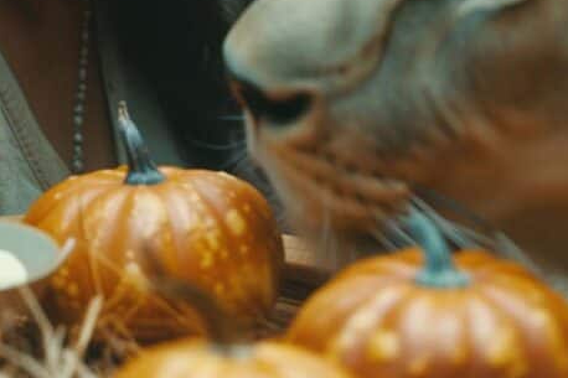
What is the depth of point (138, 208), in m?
1.17
